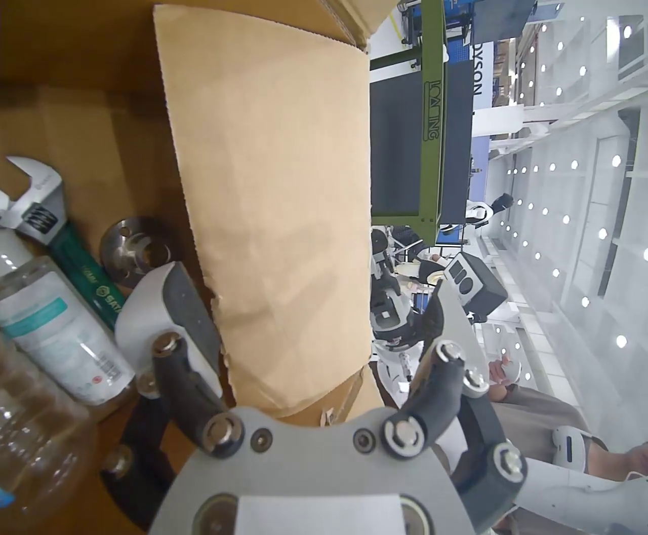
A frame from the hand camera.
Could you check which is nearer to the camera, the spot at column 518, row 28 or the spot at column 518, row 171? spot at column 518, row 28
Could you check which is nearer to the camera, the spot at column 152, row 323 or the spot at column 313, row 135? spot at column 152, row 323
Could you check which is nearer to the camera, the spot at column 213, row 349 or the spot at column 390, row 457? spot at column 390, row 457
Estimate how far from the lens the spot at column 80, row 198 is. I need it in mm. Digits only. 137
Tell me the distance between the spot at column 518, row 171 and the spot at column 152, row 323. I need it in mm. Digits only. 8535
